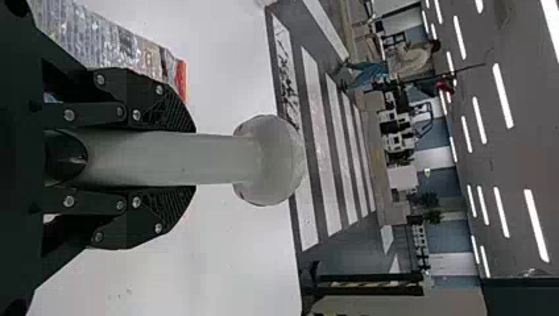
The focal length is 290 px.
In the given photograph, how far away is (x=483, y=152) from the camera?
7.75 meters

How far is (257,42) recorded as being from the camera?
24.94 inches

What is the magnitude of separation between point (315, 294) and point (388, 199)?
4.99 metres

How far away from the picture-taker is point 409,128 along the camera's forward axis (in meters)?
9.14

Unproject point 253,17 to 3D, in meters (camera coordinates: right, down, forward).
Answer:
(-0.068, -0.313, 0.640)

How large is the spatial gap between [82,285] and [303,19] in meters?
4.04

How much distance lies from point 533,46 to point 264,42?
493.7 cm

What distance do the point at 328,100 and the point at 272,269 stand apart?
12.750 feet

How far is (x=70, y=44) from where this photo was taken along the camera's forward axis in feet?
0.80

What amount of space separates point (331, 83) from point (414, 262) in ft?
35.59

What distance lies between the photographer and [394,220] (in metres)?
6.12

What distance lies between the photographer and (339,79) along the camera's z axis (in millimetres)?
5130

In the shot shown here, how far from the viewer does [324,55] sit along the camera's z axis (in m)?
4.46

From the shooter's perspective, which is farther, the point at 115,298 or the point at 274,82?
the point at 274,82

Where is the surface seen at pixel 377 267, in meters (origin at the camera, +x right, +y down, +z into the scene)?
(1.705, 2.030, 5.192)

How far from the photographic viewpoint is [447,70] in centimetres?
1051.9

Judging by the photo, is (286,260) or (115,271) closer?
(115,271)

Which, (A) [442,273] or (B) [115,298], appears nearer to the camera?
(B) [115,298]

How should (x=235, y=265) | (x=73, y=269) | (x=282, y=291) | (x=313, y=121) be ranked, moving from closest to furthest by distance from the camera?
1. (x=73, y=269)
2. (x=235, y=265)
3. (x=282, y=291)
4. (x=313, y=121)

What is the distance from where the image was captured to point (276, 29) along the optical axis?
2797mm

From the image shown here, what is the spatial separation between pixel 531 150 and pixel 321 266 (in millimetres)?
4254

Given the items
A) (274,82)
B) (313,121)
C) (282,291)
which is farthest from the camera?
(313,121)

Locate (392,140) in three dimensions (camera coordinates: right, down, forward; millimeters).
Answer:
(3303, -505, 8733)
